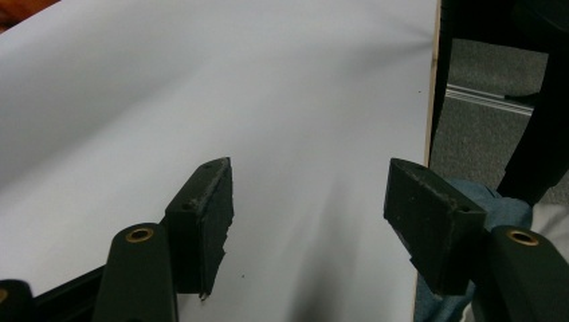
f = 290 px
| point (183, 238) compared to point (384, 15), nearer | point (183, 238) |
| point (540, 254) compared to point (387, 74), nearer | point (540, 254) |
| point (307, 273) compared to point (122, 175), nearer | point (307, 273) |
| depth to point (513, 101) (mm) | 1075 |
